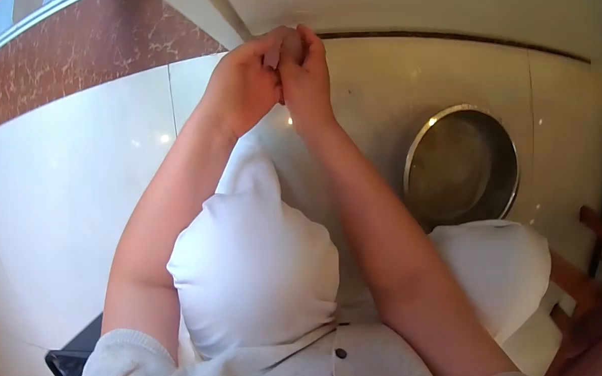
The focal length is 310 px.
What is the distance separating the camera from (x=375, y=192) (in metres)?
0.332

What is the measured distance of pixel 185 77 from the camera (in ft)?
1.818

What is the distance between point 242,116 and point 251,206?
121mm

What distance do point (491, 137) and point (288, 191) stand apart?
446 mm

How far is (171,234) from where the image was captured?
0.974ft

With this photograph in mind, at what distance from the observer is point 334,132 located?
34.6cm

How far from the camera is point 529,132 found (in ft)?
1.887

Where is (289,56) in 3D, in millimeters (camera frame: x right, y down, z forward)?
(-12, -157, 347)

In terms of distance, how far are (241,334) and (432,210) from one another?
49.6 cm

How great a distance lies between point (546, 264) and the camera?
0.278 meters

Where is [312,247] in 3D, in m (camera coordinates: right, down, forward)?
(0.009, 0.046, 0.238)

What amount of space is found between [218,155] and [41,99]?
2.034 feet

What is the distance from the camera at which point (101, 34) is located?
0.515m

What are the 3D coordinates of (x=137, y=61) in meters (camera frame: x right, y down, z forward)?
(-0.331, -0.265, 0.537)

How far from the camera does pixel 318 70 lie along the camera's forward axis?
1.150 ft

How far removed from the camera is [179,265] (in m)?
0.248

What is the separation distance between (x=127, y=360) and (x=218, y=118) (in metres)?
0.241
